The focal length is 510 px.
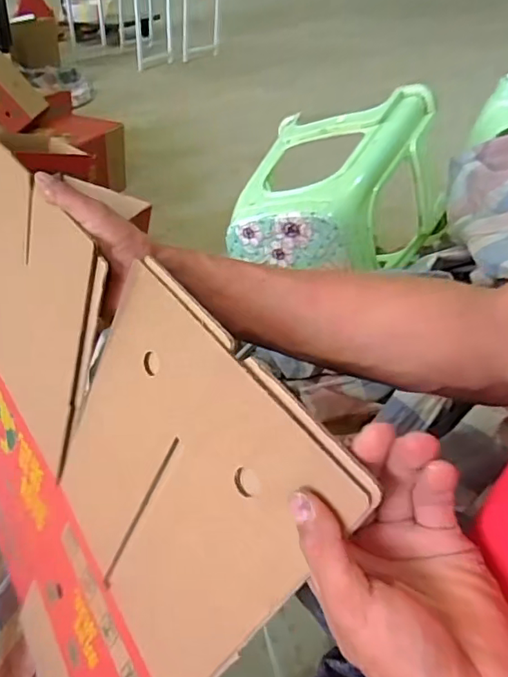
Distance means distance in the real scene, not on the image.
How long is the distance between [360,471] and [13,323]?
1.374 feet

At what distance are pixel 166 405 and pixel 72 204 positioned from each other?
0.176 metres

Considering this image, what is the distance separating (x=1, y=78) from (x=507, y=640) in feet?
7.091

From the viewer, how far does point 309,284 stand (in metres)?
0.418

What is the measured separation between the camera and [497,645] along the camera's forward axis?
10.39 inches

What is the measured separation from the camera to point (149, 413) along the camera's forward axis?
386 mm

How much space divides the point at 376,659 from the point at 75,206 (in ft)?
1.156

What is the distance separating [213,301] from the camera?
408 millimetres

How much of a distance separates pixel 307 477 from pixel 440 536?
0.243ft

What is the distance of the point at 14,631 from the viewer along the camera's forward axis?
66.0cm

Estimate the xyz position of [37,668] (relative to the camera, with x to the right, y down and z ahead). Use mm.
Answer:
(-309, 469, 640)

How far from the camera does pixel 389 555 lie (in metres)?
0.305

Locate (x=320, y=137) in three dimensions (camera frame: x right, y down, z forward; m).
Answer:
(0.129, -0.492, 1.368)

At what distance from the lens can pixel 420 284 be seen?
41.8 cm

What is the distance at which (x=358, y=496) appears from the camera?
27.5 centimetres

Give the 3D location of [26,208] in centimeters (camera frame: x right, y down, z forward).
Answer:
(-21.9, -12.3, 44.8)

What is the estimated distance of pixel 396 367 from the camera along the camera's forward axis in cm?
41.5
